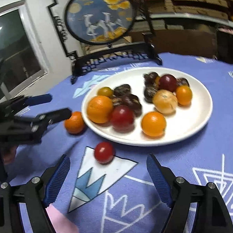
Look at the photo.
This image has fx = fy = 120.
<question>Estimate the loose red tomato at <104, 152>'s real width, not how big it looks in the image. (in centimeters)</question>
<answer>Approximately 2.9 centimeters.</answer>
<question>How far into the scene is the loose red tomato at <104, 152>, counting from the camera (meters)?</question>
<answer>Approximately 0.154 meters.</answer>
